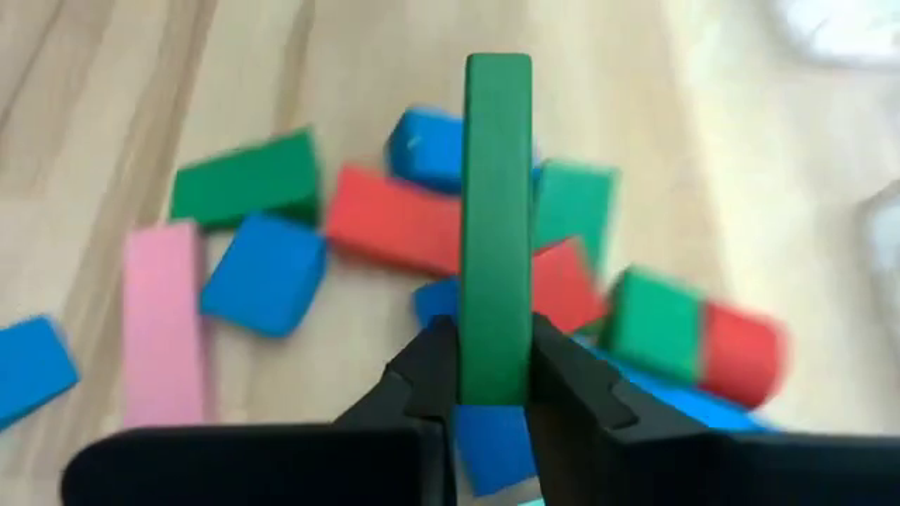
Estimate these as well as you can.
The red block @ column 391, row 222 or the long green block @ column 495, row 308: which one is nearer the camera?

the long green block

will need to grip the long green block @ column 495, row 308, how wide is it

about 14 millimeters

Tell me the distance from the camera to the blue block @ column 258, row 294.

about 153 millimeters

